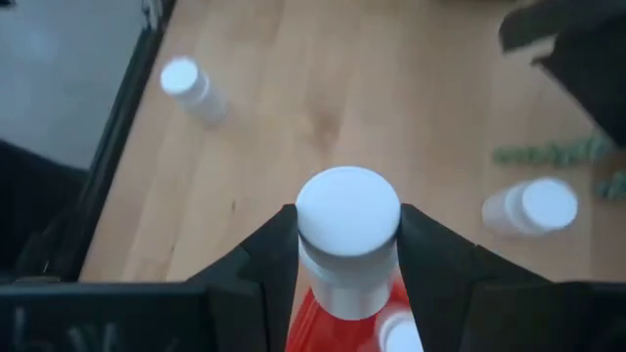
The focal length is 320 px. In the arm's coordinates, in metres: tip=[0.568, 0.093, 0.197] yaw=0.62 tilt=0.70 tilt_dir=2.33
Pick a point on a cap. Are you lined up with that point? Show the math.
Cap: pixel (348, 211)
Where the gripper would land if it went straight down: (342, 230)
Error right in the picture ≈ 0.002 m
Error up in the picture ≈ 0.005 m
Picture right, in the arm's axes = (cos(yaw), sin(yaw)) = (cos(0.62), sin(0.62)) = (0.814, 0.581)
Picture up, in the arm's axes = (-sin(yaw), cos(yaw)) = (-0.581, 0.814)
Move = error right * picture right + error up * picture up = 0.002 * (0.814, 0.581) + 0.005 * (-0.581, 0.814) = (-0.001, 0.005) m
Goal = tip + move = (0.568, 0.093) + (-0.001, 0.005) = (0.567, 0.098) m
Length of the move = sqrt((-0.001)^2 + 0.005^2) = 0.005 m
Lined up (within 0.02 m)? 0.005 < 0.02, so yes
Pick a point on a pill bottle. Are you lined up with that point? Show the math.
Pill bottle: pixel (347, 235)
Where the gripper would land if it went straight down: (342, 230)
Error right in the picture ≈ 0.002 m
Error up in the picture ≈ -0.003 m
Picture right, in the arm's axes = (cos(yaw), sin(yaw)) = (cos(0.62), sin(0.62)) = (0.814, 0.581)
Picture up, in the arm's axes = (-sin(yaw), cos(yaw)) = (-0.581, 0.814)
Move = error right * picture right + error up * picture up = 0.002 * (0.814, 0.581) + (-0.003) * (-0.581, 0.814) = (0.003, -0.001) m
Goal = tip + move = (0.568, 0.093) + (0.003, -0.001) = (0.571, 0.092) m
Length of the move = sqrt(0.003^2 + (-0.001)^2) = 0.003 m
Lined up (within 0.02 m)? 0.003 < 0.02, so yes
